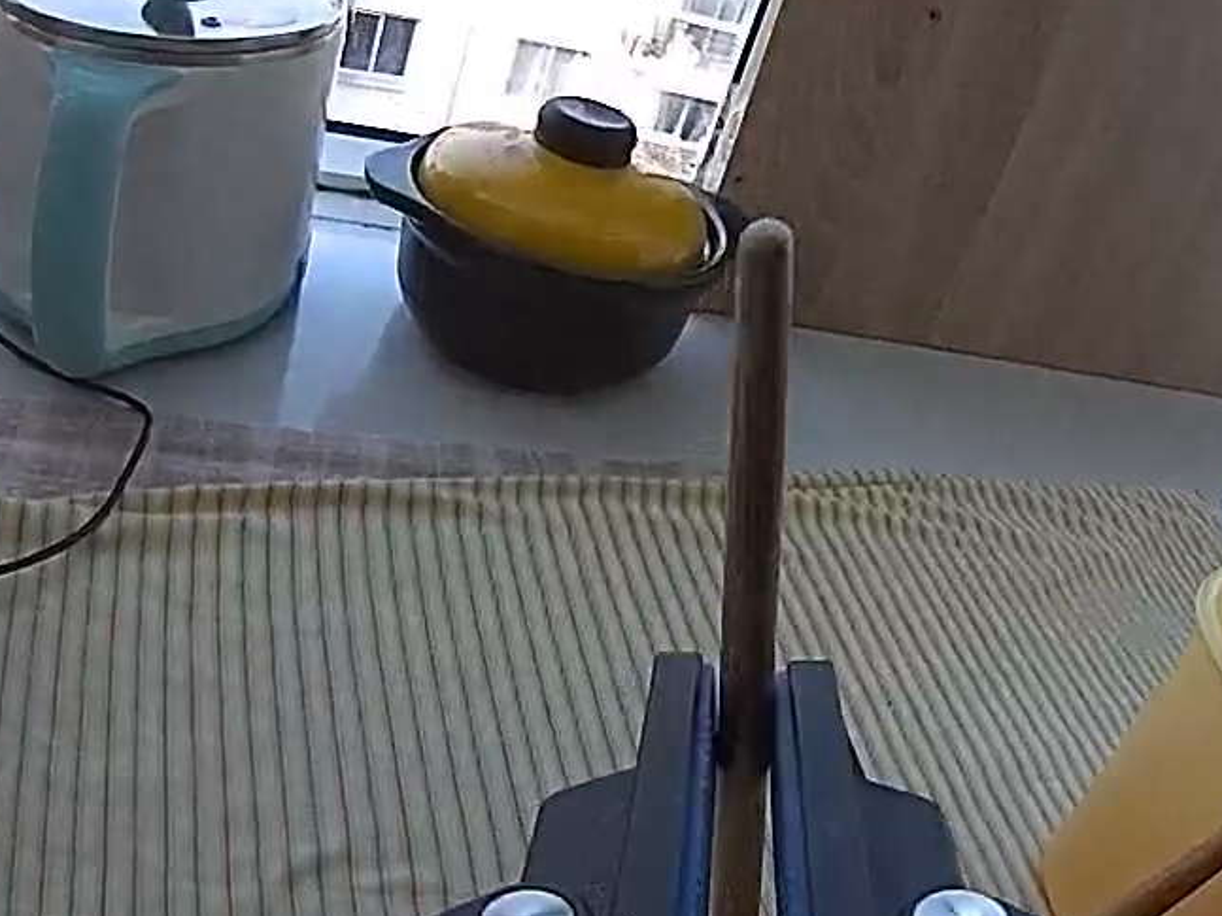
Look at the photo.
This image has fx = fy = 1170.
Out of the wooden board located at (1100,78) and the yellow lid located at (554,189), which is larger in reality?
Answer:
The wooden board.
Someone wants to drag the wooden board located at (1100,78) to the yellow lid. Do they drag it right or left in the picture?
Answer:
Left.
